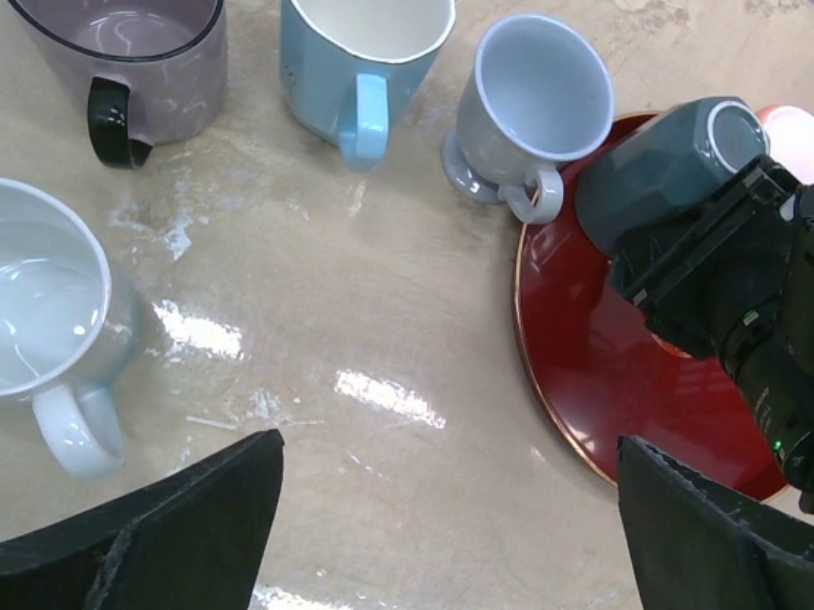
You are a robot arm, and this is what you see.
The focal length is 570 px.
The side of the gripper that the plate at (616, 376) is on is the right.
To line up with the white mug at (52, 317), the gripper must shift left.
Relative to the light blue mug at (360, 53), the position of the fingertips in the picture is lower.
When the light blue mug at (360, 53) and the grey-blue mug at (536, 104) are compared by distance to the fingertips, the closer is the light blue mug.
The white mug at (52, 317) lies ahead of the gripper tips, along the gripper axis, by 5.1 in.
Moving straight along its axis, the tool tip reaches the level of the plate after 7.0 in.
